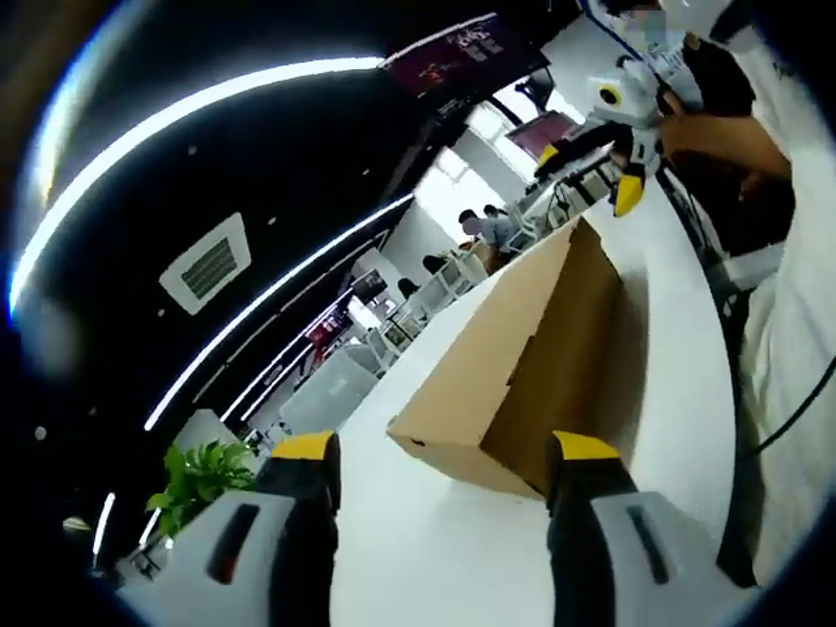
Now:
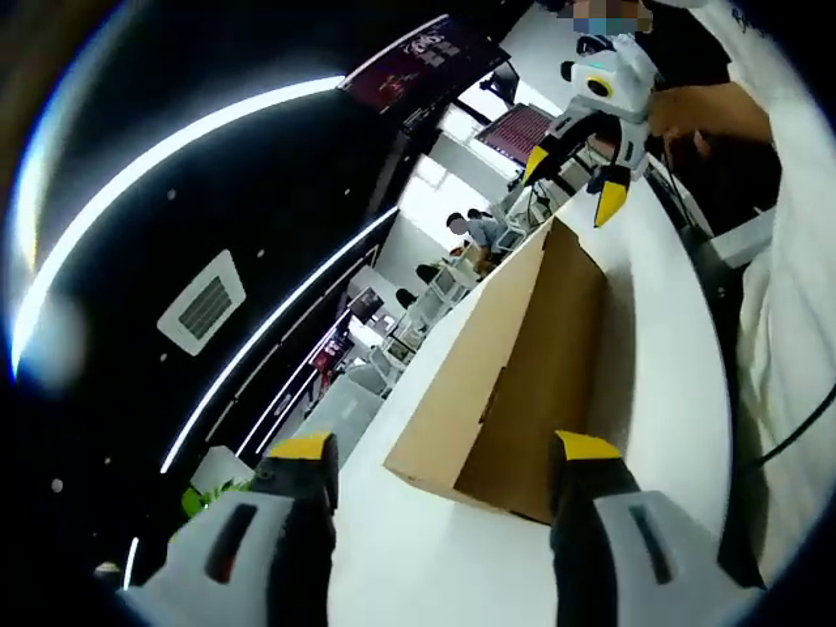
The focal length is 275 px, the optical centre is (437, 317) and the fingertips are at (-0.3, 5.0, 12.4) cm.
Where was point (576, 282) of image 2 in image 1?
[594, 281]
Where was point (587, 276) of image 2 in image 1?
[604, 276]
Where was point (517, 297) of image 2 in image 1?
[540, 283]
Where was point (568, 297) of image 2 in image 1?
[586, 293]
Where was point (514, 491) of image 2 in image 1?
[529, 464]
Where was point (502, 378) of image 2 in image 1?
[523, 358]
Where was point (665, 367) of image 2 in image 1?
[675, 368]
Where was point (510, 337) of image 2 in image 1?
[532, 321]
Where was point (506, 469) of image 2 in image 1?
[523, 440]
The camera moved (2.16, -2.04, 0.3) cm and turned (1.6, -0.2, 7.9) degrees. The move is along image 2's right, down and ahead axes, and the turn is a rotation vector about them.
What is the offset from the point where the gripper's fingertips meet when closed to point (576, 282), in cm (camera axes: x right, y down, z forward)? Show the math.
Match in image 1: (594, 281)
Lens distortion: too large to triangulate
Depth by eye ~ 25.5 cm
Right of the camera ~ 14.2 cm
Down from the camera ~ -3.5 cm
From the fingertips = (right, down, depth) - fingertips = (14.2, -3.5, 25.5) - (-0.3, 5.0, 12.4) = (14.5, -8.5, 13.1) cm
Would the fingertips close on that exact spot? no
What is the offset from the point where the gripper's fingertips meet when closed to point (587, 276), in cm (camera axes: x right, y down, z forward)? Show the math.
Match in image 1: (604, 276)
Lens distortion: too large to triangulate
Depth by eye ~ 27.3 cm
Right of the camera ~ 16.7 cm
Down from the camera ~ -4.6 cm
From the fingertips = (right, down, depth) - fingertips = (16.7, -4.6, 27.3) - (-0.3, 5.0, 12.4) = (17.0, -9.6, 14.9) cm
Would the fingertips close on that exact spot? no
